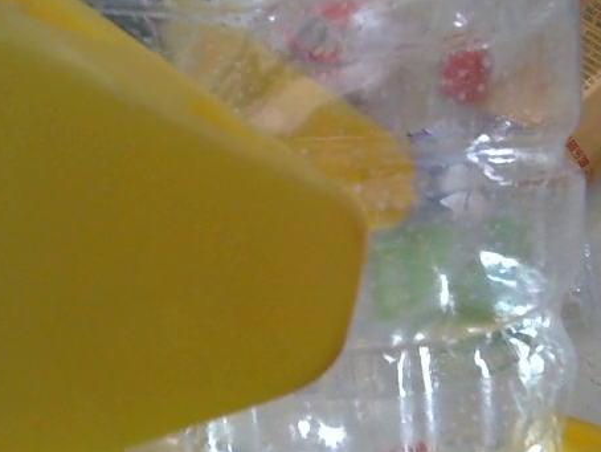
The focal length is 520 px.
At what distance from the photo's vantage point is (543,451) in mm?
75

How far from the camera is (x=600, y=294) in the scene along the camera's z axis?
0.789 feet

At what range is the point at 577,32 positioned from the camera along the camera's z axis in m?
0.218

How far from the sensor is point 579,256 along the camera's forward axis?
0.802 ft

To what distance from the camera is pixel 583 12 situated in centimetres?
22.1

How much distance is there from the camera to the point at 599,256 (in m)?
0.246

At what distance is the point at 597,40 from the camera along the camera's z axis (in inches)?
8.42
